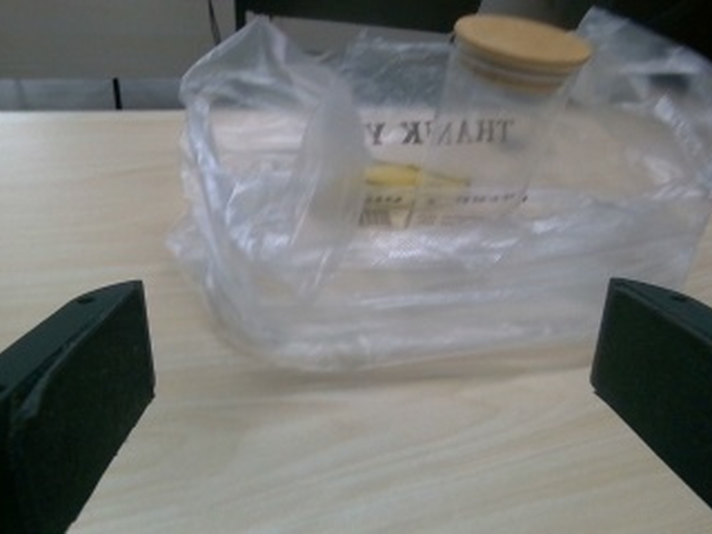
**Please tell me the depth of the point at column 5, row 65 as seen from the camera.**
133.2 centimetres

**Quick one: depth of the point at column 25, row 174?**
34.8 centimetres

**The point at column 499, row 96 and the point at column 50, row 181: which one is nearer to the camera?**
the point at column 499, row 96

